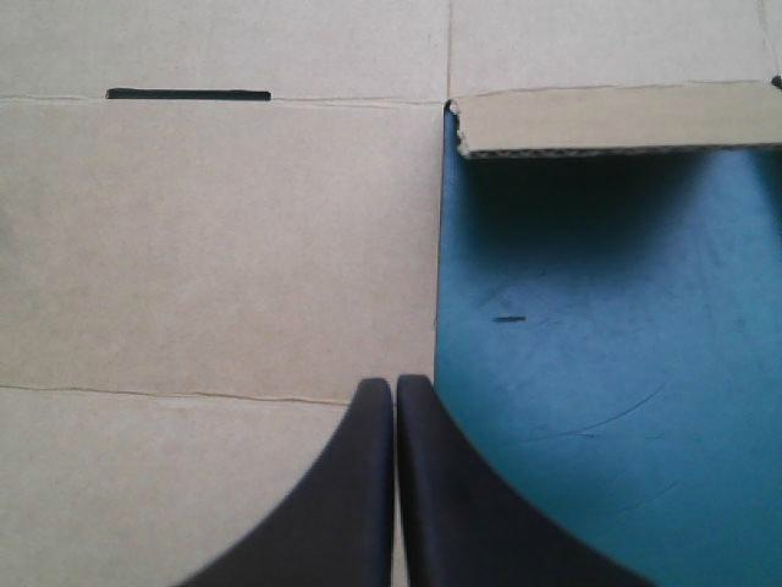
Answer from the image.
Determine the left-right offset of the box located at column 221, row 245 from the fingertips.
Should be 54 mm to the left.
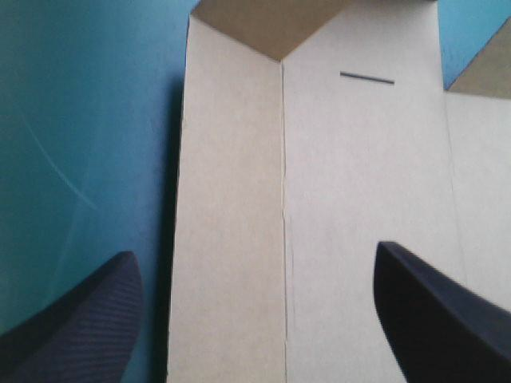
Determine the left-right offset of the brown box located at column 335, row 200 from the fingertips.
Should be 71 mm to the right.
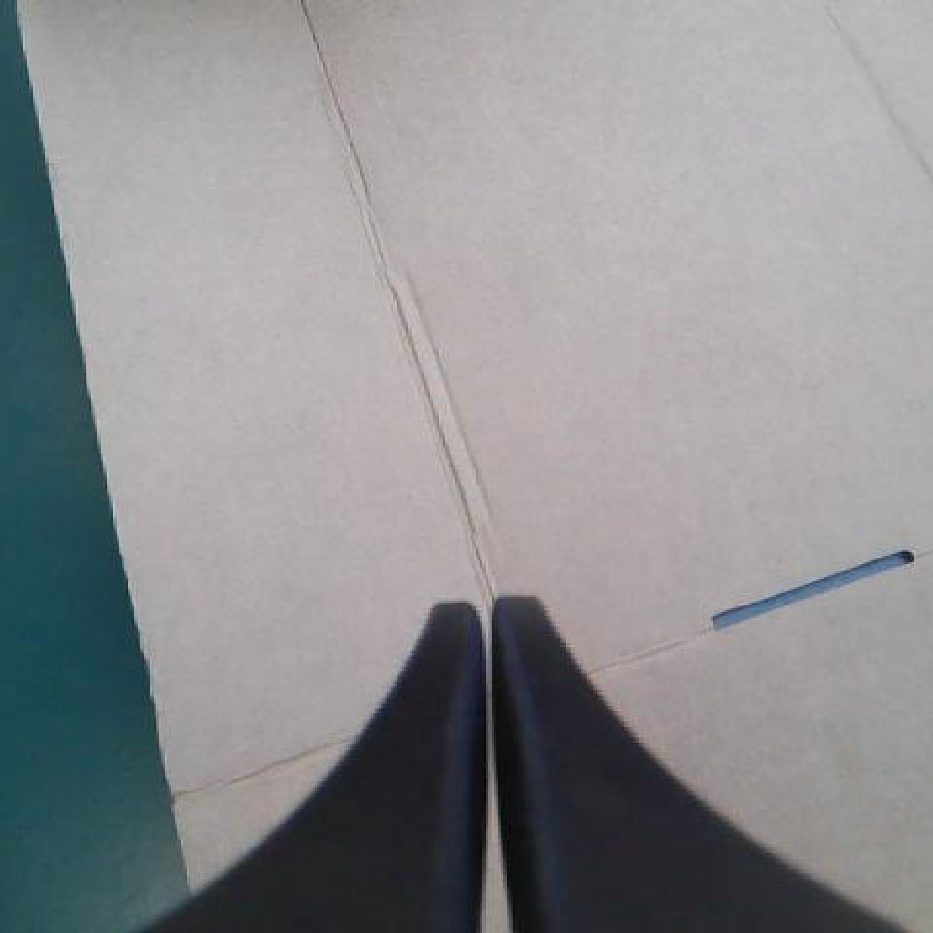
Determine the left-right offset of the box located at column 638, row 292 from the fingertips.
Should be 53 mm to the right.
